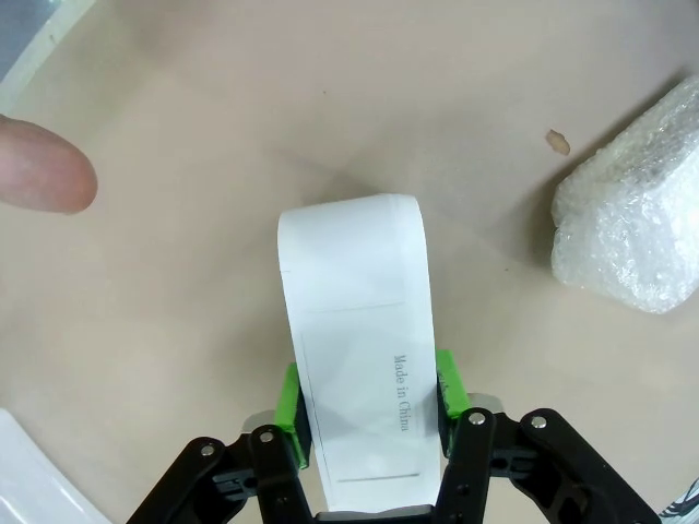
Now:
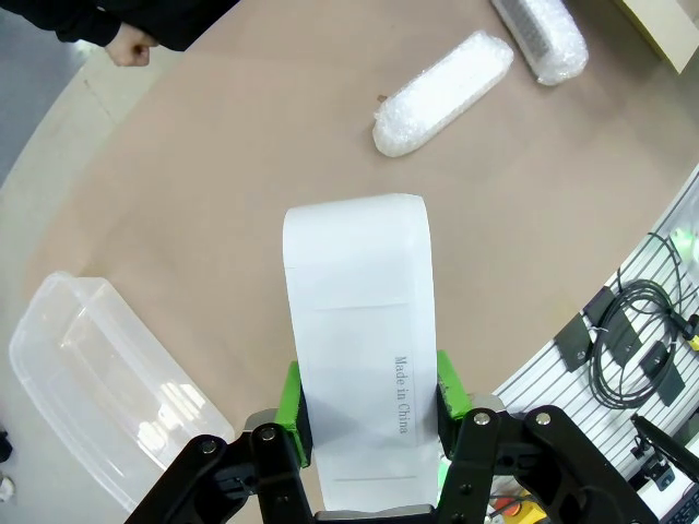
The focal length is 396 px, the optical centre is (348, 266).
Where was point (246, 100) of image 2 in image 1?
[231, 97]
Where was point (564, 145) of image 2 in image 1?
out of view
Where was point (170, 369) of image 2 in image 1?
out of view
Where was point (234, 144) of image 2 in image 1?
[198, 204]
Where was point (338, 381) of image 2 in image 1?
moved
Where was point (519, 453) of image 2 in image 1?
on the gripper
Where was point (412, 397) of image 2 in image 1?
moved
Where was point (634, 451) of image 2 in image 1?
out of view
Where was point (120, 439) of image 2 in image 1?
out of view
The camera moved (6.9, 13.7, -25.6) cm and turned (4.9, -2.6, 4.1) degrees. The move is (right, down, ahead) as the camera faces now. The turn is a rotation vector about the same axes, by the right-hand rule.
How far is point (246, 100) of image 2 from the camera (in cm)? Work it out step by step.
Match in image 1: (231, 97)
Lens distortion: too large to triangulate
Depth by eye: about 44.2 cm
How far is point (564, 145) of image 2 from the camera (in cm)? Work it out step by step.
Match in image 1: out of view, so can't triangulate
Depth by eye: about 42.4 cm
